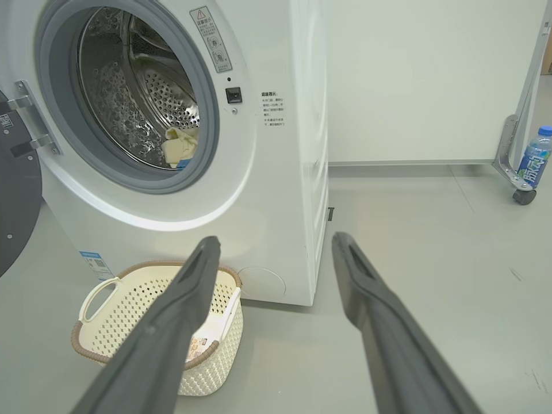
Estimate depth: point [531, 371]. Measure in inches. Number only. 18.6
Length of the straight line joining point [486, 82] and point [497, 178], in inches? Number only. 13.7
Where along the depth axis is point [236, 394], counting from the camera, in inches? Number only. 19.9
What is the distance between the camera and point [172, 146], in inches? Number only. 25.0
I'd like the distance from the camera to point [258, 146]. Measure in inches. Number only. 16.6
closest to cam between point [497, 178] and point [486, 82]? point [486, 82]
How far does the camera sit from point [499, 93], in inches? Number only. 34.5
